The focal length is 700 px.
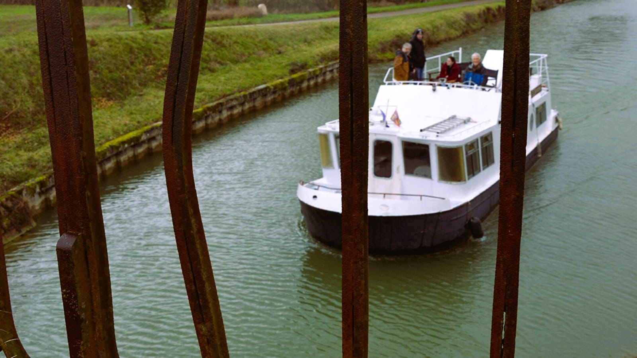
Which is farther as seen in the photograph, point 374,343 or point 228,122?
point 228,122

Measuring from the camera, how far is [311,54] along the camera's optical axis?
28734 mm

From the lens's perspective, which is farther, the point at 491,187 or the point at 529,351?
the point at 491,187

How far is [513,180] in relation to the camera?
1.41 m

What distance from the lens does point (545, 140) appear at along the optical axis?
55.8 feet

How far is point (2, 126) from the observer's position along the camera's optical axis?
17.1 m

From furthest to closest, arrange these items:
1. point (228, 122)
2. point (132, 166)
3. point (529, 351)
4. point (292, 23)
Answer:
point (292, 23), point (228, 122), point (132, 166), point (529, 351)

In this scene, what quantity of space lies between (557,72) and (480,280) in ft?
51.0

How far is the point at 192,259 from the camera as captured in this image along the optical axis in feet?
5.17

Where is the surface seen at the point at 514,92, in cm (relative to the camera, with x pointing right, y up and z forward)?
(38, 17, 137)

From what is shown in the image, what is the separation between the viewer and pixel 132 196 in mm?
15219

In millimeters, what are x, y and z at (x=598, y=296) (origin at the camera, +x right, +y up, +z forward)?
(3958, -1659, 9969)

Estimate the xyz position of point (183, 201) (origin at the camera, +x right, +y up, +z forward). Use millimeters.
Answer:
(-295, -50, 1536)

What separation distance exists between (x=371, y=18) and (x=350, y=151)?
36795mm

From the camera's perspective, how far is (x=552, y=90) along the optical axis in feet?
73.7

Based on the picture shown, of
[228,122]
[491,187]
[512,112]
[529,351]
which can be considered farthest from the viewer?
[228,122]

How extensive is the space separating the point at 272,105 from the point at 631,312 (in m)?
16.0

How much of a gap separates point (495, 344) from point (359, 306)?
1.02 ft

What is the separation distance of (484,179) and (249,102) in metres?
11.7

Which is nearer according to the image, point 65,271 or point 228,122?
point 65,271

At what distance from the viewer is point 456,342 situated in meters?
9.17

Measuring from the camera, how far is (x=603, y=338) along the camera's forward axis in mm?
8961

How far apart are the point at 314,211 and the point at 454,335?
328cm
